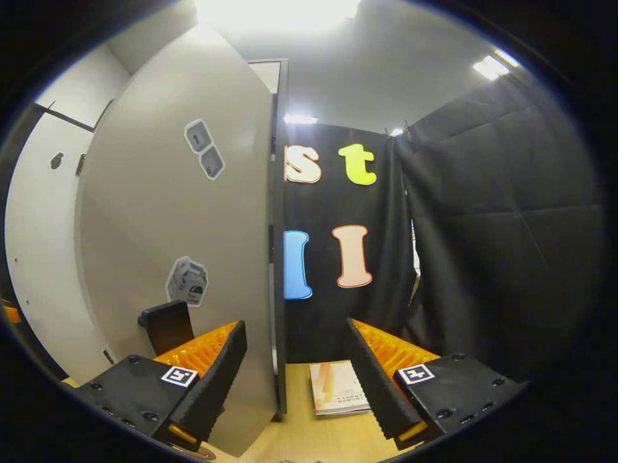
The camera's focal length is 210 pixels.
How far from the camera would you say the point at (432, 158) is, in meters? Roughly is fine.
0.72 m
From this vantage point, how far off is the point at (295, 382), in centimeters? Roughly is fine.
60 cm
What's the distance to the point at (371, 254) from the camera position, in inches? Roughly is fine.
35 in
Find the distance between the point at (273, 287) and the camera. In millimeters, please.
290 mm
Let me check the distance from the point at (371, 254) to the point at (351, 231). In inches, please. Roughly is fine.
6 in
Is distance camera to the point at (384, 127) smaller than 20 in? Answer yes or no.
no
